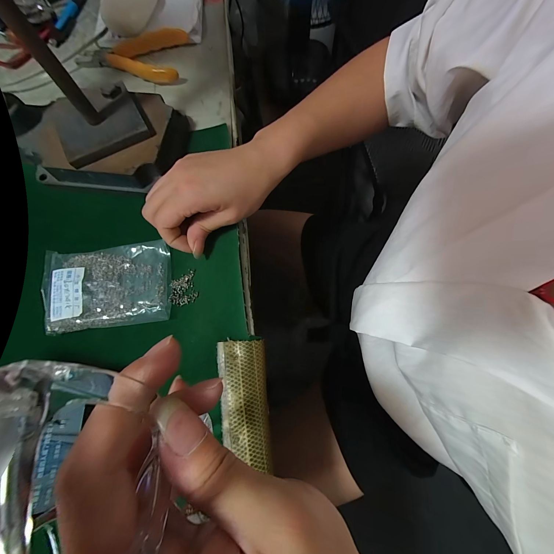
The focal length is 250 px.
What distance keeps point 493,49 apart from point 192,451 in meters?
0.299

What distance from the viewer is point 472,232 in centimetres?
15.0

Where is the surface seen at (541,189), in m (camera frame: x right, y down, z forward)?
(0.134, -0.044, 0.128)

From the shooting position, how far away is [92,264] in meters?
0.247

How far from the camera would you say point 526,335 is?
120 mm

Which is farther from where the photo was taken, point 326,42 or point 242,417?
point 326,42

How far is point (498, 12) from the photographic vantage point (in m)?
0.176

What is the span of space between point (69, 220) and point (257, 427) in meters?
0.283

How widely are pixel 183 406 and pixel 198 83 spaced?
0.380 meters

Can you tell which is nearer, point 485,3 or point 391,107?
point 485,3

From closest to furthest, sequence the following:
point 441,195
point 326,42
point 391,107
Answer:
point 441,195, point 391,107, point 326,42

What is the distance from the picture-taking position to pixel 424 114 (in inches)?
11.12

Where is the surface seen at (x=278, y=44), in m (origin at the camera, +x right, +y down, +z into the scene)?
(0.005, -0.666, 0.726)

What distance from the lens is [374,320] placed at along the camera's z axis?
20.3 centimetres

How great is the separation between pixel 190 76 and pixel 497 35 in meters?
0.320

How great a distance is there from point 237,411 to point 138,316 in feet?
0.393

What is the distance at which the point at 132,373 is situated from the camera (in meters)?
0.092

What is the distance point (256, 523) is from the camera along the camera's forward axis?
0.080 m

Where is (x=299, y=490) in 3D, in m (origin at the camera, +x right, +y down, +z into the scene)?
(0.008, 0.079, 0.094)

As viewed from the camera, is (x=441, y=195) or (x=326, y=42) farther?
(x=326, y=42)

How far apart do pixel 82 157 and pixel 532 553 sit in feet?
1.368

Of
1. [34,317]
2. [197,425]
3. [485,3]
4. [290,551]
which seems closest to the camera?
[290,551]

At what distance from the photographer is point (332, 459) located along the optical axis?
1.115 ft
